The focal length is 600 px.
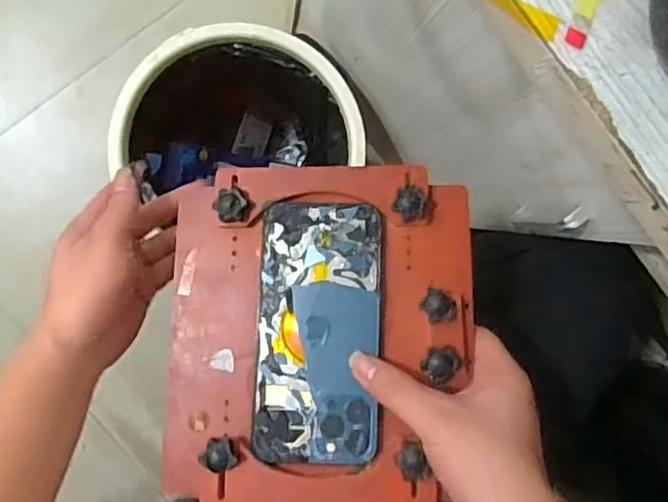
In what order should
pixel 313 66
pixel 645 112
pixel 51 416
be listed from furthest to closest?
pixel 313 66, pixel 51 416, pixel 645 112

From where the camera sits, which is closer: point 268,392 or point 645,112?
point 645,112

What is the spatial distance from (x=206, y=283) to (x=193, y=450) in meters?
0.103

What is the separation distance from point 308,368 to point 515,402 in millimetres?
125

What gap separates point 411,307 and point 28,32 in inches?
31.53

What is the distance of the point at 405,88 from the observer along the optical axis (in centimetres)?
63.6

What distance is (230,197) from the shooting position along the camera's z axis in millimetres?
395

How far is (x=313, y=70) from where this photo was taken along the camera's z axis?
65.4 centimetres

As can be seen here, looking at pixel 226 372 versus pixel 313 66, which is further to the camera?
pixel 313 66

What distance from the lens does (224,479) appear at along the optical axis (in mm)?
383

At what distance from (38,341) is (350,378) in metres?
0.188

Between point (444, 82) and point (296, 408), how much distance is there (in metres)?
0.272

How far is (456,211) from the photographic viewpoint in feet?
1.306

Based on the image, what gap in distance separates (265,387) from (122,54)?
0.701 metres

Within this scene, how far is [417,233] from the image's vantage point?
15.77 inches

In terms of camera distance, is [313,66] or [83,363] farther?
[313,66]

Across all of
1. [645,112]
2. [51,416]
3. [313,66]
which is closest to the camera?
[645,112]

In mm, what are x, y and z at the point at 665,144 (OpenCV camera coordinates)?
(127, -41, 223)

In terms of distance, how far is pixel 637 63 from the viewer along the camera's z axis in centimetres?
22.0

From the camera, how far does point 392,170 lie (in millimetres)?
399

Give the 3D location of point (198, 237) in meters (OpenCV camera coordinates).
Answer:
(-0.090, -0.011, 0.410)

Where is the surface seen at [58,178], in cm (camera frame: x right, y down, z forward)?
(-41.4, -11.3, 91.9)

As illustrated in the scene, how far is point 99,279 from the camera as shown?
39.7 centimetres
